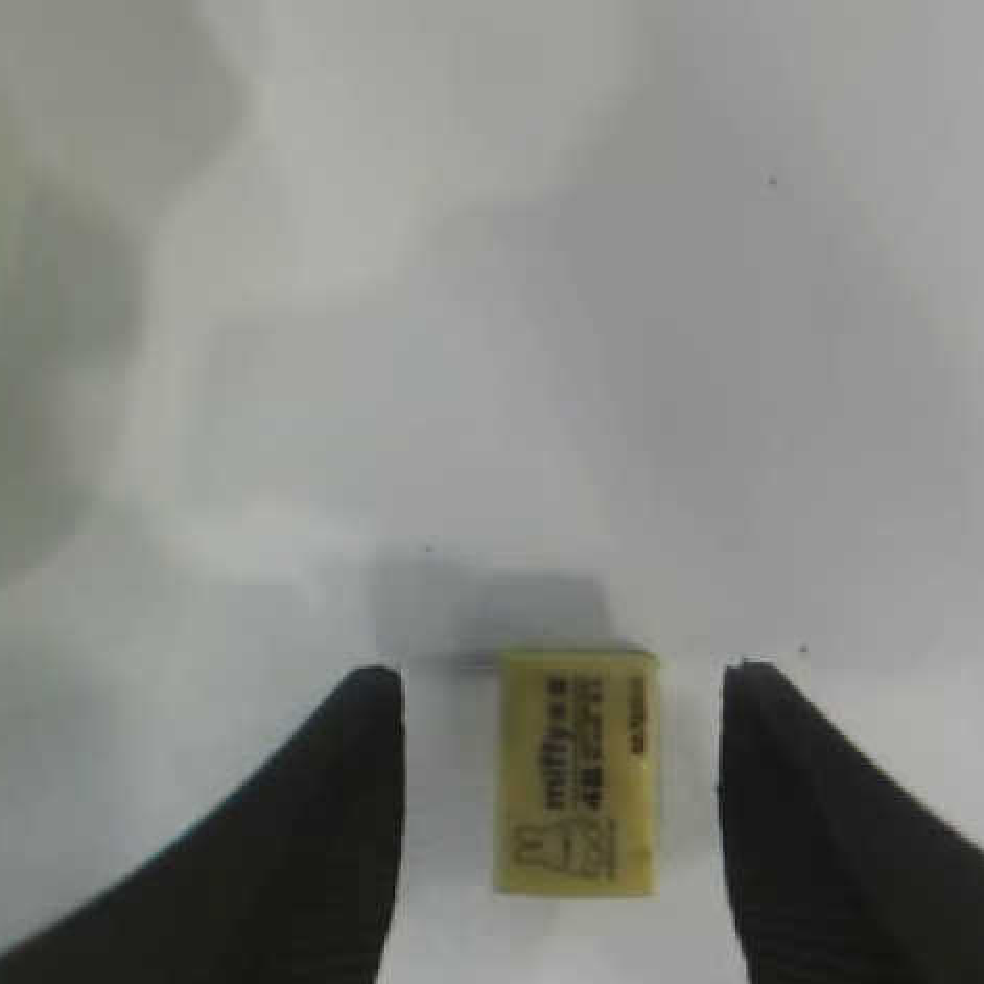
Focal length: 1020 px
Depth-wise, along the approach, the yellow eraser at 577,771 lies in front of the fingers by 13 millimeters.
